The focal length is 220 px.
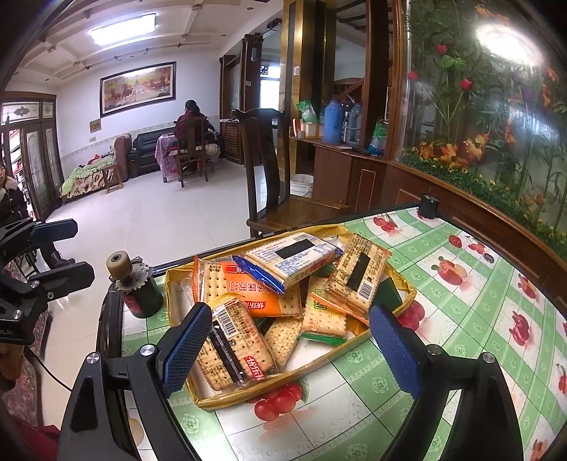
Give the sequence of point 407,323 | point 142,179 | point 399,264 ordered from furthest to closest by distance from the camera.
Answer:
point 142,179 → point 399,264 → point 407,323

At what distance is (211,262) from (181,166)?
3199 mm

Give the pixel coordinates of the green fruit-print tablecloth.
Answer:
(478,318)

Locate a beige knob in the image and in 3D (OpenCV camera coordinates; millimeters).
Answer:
(119, 265), at (-196, 25, 195)

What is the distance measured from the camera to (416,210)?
56.7 cm

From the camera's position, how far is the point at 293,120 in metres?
1.843

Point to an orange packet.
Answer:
(248, 294)

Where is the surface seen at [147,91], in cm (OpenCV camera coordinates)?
(-305.4, -329.1, 306.9)

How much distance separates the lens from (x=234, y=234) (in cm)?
182.6

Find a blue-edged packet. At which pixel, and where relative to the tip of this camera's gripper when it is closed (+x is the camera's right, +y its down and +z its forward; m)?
(290, 260), offset (0.000, -0.020, 0.088)

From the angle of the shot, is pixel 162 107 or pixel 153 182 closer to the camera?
pixel 153 182

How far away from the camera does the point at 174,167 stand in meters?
2.912

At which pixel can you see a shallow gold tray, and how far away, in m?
(317,364), 0.186 m

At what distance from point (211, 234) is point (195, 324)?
73.00 inches

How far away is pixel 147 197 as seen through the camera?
2.538 meters

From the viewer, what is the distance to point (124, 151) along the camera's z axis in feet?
9.797

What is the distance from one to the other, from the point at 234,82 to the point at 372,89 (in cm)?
360.4

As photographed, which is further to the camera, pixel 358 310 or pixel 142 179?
pixel 142 179

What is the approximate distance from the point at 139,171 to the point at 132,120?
132.2 cm

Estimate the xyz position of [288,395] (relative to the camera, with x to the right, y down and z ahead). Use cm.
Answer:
(-0.1, 15.0, 17.8)

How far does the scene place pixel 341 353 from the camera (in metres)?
0.206

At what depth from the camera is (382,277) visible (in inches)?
11.58

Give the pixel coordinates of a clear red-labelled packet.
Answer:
(234, 348)
